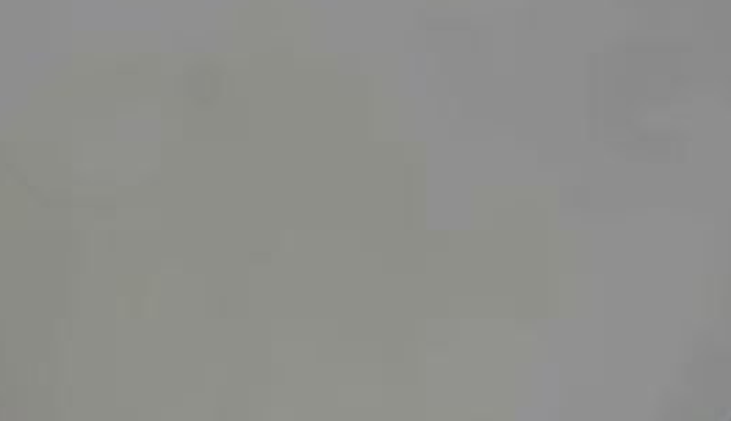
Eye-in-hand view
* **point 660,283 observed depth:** 74.7cm
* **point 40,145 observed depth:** 71.4cm
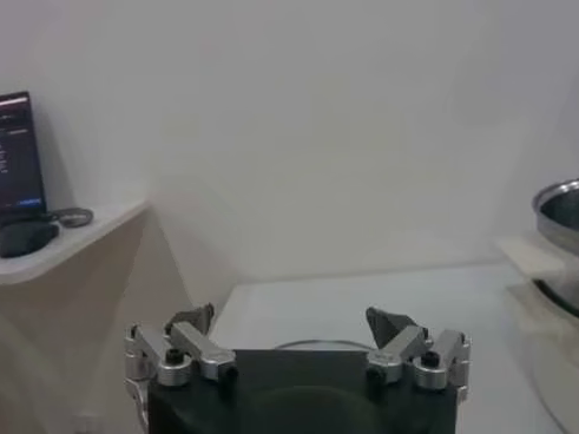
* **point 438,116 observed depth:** 70.5cm
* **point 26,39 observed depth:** 76.6cm
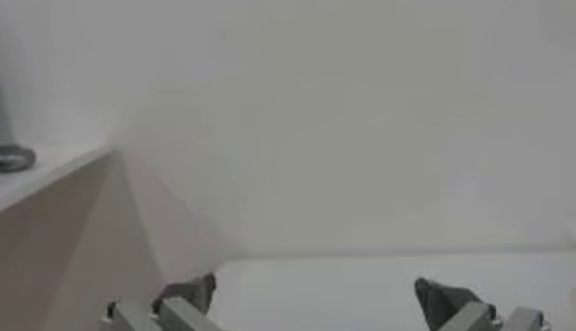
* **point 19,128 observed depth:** 84.8cm
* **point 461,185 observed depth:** 73.7cm
